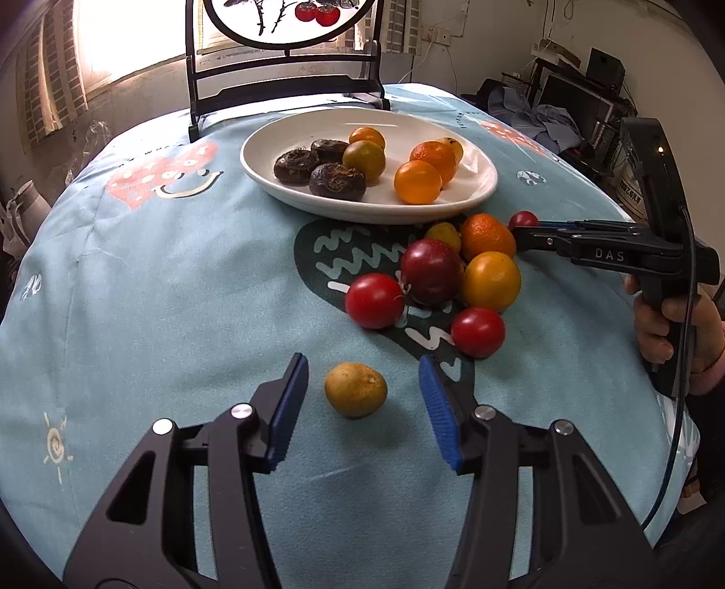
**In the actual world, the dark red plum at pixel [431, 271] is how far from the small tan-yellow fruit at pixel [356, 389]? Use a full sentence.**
The estimated distance from the small tan-yellow fruit at pixel [356, 389] to the dark red plum at pixel [431, 271] is 7.6 cm.

